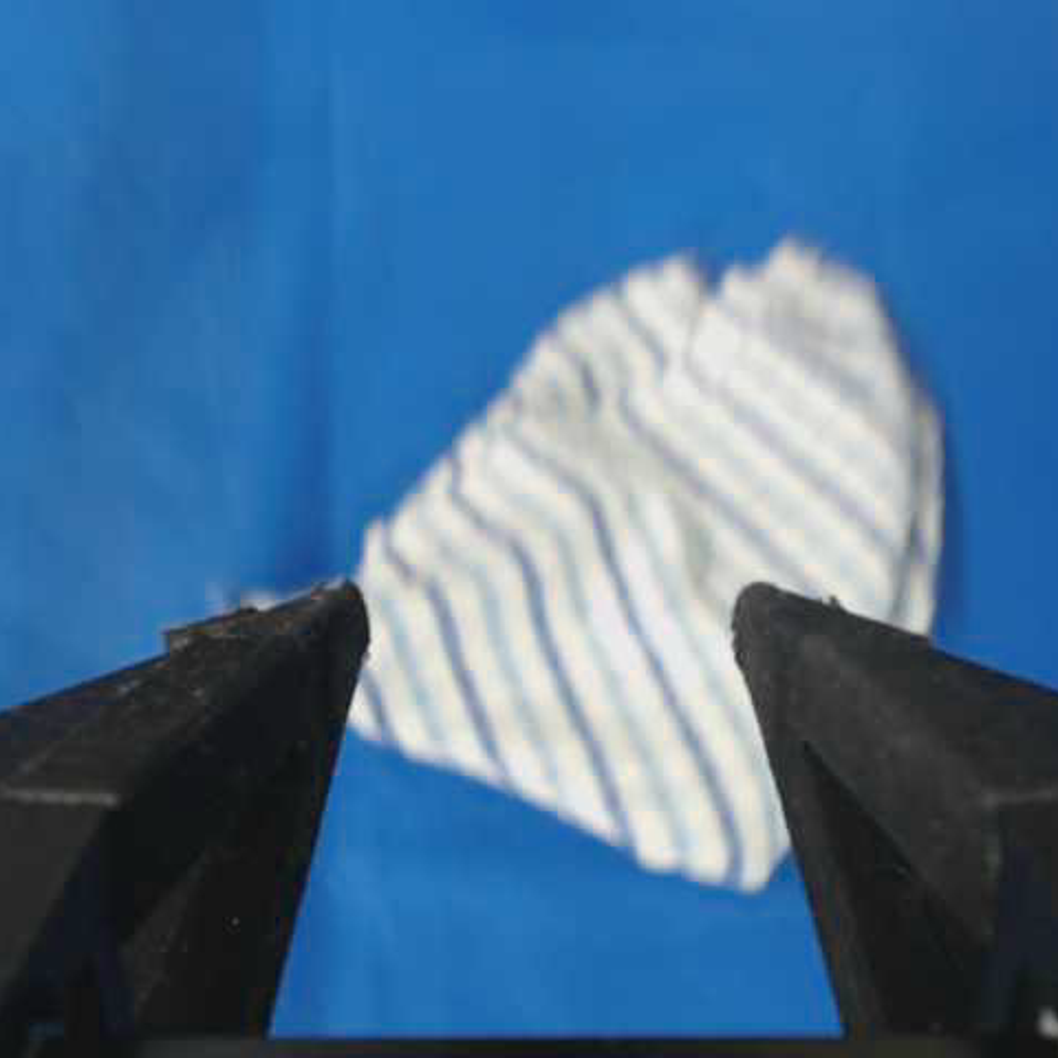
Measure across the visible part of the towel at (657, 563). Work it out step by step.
Real size ~ 20.2 cm
Edge pixels: (512, 792), (848, 267)
Size in the image = sqrt((848 - 512)**2 + (792 - 267)**2) = 623 px
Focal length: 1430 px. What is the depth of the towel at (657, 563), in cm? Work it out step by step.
Depth = focal length * real size / size in the image = 1430 * 20.2 / 623 = 46.4 cm
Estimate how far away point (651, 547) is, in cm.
42.4
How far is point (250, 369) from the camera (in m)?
0.455
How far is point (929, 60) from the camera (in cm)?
49.3
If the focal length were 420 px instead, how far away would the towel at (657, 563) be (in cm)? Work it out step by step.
Depth = focal length * real size / size in the image = 420 * 20.2 / 623 = 13.6 cm
